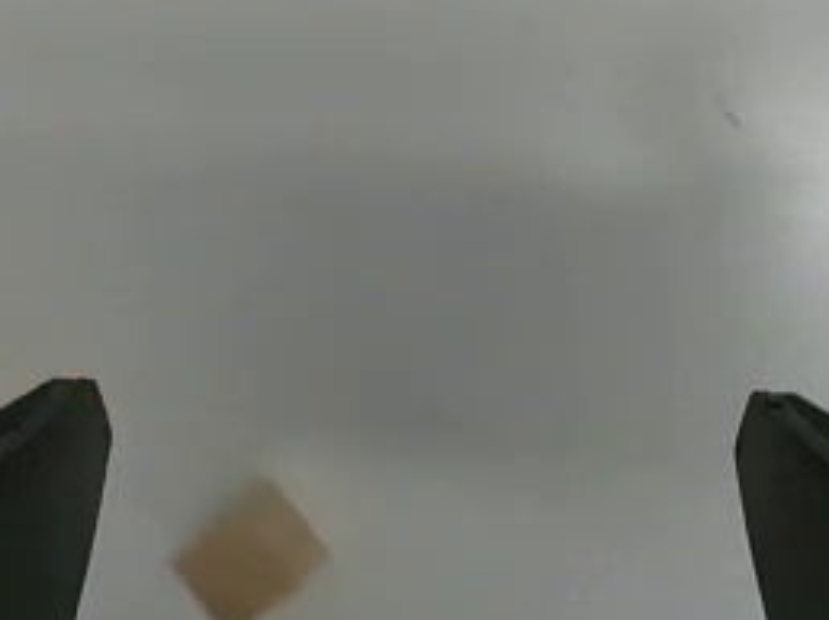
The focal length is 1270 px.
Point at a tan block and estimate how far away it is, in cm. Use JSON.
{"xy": [252, 560], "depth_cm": 37.0}
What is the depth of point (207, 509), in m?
0.390
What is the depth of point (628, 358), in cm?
36.3
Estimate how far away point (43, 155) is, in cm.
39.1
